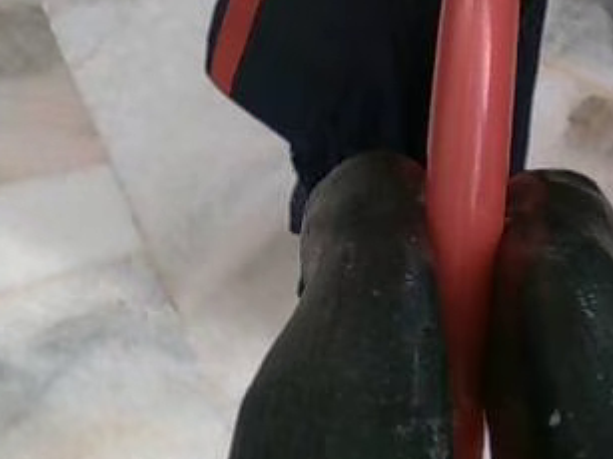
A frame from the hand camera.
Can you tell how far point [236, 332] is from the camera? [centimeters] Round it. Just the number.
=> 79
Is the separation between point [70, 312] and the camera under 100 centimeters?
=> Yes.
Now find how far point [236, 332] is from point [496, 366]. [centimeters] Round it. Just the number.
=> 72
